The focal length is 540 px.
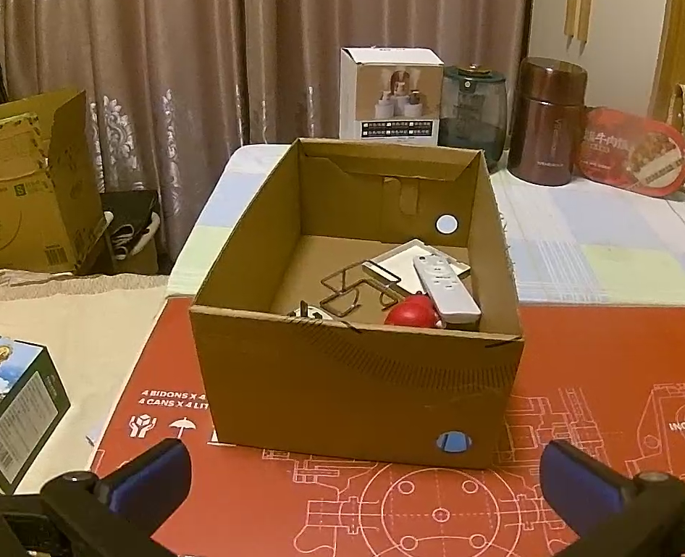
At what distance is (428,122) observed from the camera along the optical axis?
79.0 cm

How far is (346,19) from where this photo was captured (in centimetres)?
157.8

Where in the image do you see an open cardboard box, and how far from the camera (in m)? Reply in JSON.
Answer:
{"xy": [351, 390], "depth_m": 0.348}

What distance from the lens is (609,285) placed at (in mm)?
589

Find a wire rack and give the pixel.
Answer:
[351, 287]

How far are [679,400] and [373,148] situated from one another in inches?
16.48

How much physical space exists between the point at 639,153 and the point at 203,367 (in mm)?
779

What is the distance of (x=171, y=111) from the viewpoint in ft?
5.636

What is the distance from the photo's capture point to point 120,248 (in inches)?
61.94

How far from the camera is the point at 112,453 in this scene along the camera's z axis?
0.387 meters

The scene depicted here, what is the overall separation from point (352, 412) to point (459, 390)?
0.244ft

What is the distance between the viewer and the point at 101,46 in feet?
5.109

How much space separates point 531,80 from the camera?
0.760 m

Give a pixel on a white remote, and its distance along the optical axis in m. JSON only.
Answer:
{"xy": [444, 287], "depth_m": 0.540}

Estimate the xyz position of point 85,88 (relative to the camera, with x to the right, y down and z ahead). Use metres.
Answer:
(-0.892, -0.668, 1.641)

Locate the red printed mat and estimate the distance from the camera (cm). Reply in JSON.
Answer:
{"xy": [633, 374], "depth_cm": 46.4}

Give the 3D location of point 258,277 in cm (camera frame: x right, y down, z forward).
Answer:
(-7.7, -0.2, 49.5)

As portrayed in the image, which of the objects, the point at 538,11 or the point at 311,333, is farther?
the point at 538,11

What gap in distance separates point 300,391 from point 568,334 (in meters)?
0.307

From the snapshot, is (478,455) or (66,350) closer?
(478,455)

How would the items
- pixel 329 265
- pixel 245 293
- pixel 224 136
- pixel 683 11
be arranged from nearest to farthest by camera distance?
pixel 245 293, pixel 329 265, pixel 683 11, pixel 224 136
